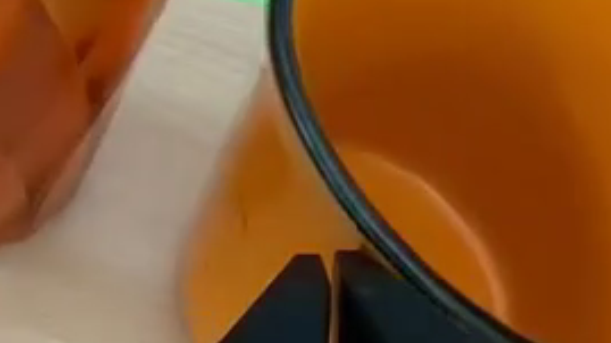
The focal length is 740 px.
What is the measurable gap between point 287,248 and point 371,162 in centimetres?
9.9

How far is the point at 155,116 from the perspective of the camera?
0.22 meters

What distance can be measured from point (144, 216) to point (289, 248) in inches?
3.07

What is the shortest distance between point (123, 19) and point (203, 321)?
8.7 cm

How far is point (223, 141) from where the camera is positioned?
22.1 centimetres

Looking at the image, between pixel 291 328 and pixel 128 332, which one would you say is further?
pixel 128 332

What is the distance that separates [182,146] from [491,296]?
0.10m

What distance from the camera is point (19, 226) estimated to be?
17.0 centimetres

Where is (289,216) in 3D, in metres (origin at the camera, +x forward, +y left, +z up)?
(0.126, 0.003, -0.008)

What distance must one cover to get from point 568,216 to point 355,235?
115mm

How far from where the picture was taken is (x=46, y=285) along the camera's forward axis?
176mm

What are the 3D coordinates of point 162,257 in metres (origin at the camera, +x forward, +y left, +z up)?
(0.192, 0.038, -0.023)

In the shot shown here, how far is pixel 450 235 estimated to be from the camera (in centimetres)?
22.8

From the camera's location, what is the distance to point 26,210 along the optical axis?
16.4cm

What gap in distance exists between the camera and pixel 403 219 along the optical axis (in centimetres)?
22.3

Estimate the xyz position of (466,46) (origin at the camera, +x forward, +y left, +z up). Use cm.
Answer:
(19.9, -4.2, 3.4)

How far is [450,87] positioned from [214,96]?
73 millimetres

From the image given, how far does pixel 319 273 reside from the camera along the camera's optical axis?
93 millimetres

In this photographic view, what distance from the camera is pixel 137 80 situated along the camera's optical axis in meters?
0.22
